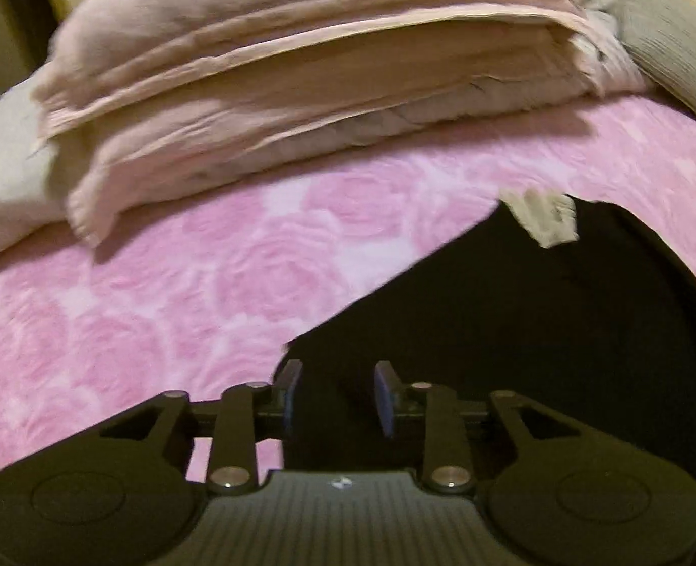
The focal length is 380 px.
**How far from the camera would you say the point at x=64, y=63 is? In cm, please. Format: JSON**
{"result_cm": 23.5}

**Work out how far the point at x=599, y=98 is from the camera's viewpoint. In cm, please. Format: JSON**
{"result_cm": 54.2}

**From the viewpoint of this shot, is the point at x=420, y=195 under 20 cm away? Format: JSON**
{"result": false}

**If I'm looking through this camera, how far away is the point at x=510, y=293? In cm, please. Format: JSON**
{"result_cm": 32.3}

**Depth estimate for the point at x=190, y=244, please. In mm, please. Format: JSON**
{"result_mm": 383}

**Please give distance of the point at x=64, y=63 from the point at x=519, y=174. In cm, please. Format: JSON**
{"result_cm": 53.1}

